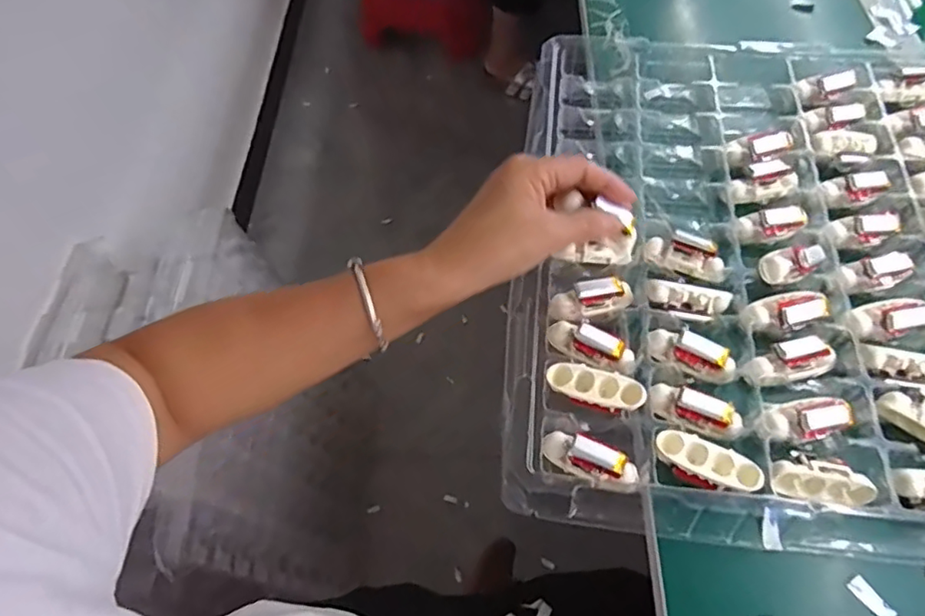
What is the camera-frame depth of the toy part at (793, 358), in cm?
41.2
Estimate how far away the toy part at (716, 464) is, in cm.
37.5
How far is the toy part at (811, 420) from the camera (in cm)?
38.6
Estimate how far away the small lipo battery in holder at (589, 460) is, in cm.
38.6
